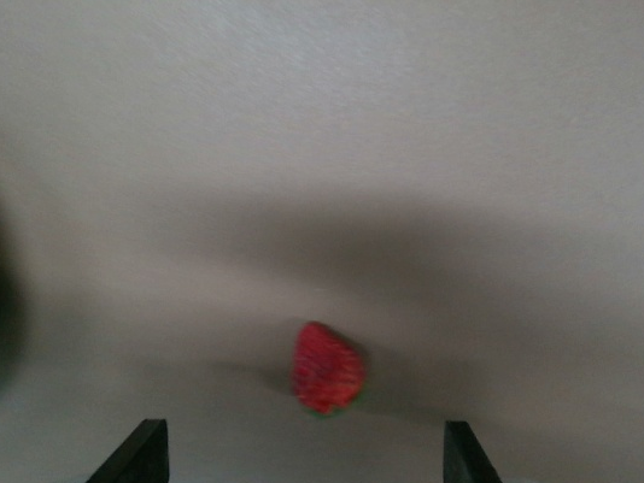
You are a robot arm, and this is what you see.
> Checking: how far is the surface at <514, 25> from my camera right now in cm? Round it.
~18 centimeters
> Could you estimate how far the surface at <533, 143> is from the camera in cm? Round it.
~19 centimeters
> Please estimate how far the surface at <396, 395> lies from the surface at <533, 143>. (in cm) Round it.
~13 centimeters
> I need to know which is nearer the camera, the surface at <580, 31> or the surface at <396, 395>.
The surface at <580, 31>
> Looking at this photo, is the surface at <175, 458> farther from the camera than the surface at <299, 139>? Yes or no?
Yes
> Camera distance of the surface at <273, 306> in cm? Round it.
~21 centimeters
